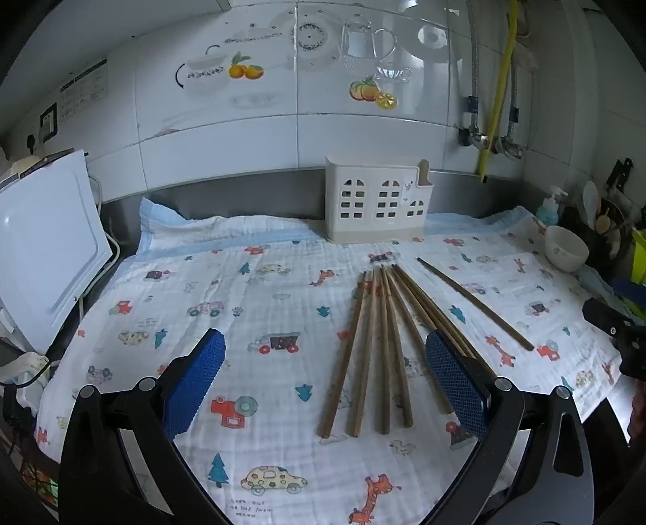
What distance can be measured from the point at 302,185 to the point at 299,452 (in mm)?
427

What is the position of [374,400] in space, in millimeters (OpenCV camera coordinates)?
(45, 128, 200)

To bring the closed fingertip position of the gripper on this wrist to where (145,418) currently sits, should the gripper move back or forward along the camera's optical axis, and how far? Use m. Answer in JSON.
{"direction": "back", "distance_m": 0.084}

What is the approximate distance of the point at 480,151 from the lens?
1.610 feet

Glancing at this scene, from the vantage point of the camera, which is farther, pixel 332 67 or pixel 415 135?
pixel 415 135

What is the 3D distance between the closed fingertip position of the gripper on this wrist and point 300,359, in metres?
0.13

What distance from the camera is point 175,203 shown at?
1.402 ft

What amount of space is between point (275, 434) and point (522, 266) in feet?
1.60

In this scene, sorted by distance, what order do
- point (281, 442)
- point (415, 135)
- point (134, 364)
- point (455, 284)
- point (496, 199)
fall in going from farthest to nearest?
point (496, 199)
point (415, 135)
point (455, 284)
point (134, 364)
point (281, 442)

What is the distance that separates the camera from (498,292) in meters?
0.32

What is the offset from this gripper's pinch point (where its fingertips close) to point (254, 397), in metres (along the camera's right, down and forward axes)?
(-0.065, 0.092, 0.069)

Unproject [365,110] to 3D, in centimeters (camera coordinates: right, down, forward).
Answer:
(7.9, -29.2, 41.7)

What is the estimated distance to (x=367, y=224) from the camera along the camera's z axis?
42.1 cm

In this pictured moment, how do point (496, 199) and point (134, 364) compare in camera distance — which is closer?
point (134, 364)

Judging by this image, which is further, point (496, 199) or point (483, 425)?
point (496, 199)

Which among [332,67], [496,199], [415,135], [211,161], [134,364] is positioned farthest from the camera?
[496,199]

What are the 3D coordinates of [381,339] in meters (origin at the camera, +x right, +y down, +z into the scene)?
(0.062, 0.086, 0.261)

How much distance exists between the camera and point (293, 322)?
0.28 metres

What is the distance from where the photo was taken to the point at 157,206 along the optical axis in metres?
0.38

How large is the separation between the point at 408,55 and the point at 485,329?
1.686 feet

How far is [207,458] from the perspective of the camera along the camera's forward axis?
0.14m

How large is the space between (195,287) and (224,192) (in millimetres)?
203

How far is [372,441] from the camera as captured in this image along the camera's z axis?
16.5cm

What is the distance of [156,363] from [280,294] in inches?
7.17

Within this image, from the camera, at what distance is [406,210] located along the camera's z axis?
1.371 ft

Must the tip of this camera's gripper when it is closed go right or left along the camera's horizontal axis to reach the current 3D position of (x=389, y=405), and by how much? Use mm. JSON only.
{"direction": "right", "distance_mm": 58}

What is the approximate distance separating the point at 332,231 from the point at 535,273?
0.41 m
